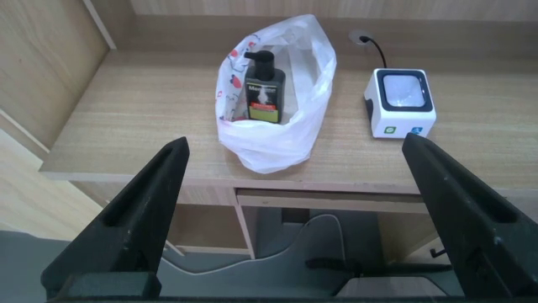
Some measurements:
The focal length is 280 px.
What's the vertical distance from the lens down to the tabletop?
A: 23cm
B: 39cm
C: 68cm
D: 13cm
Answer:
B: 39cm
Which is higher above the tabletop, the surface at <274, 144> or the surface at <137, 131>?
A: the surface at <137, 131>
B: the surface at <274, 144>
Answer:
B: the surface at <274, 144>
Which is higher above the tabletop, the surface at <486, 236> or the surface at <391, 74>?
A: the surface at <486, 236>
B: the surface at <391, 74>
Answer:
A: the surface at <486, 236>
